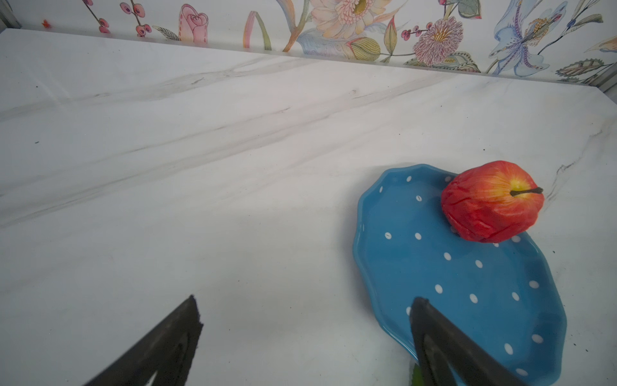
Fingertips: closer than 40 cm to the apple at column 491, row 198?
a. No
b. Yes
b
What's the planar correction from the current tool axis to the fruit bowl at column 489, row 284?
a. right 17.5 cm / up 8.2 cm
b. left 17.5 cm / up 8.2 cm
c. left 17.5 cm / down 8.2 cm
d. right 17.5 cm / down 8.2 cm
d
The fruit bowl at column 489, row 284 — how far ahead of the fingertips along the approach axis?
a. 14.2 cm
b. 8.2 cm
b
